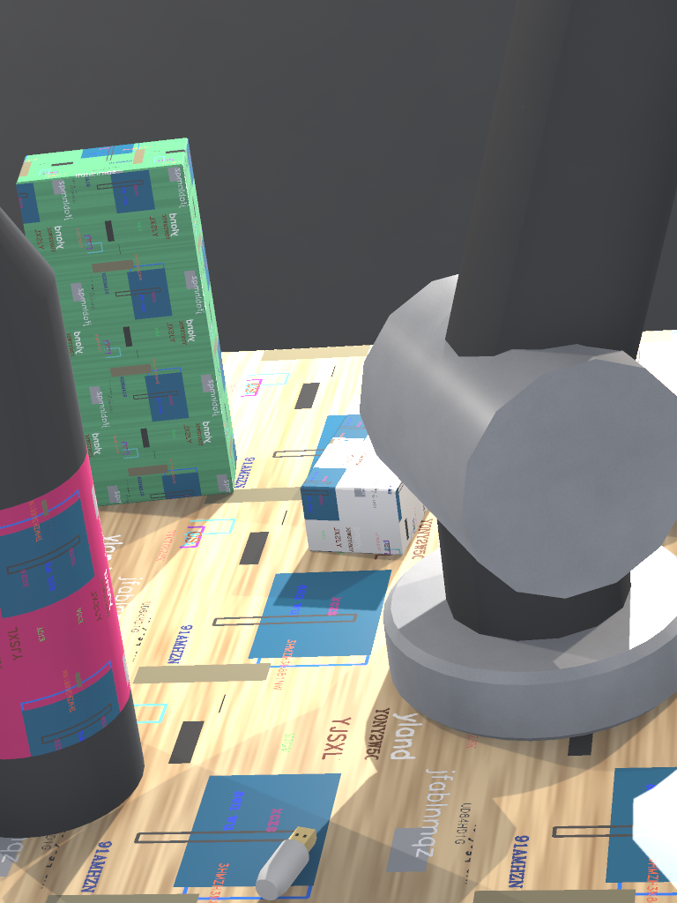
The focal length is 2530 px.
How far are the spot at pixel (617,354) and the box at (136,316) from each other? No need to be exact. 328 millimetres
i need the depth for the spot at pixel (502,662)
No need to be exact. 1086 millimetres
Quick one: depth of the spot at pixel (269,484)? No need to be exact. 1340 millimetres
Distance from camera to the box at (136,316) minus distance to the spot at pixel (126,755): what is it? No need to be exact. 204 millimetres
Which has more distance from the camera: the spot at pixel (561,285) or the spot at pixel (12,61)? the spot at pixel (12,61)
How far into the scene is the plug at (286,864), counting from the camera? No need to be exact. 1013 millimetres
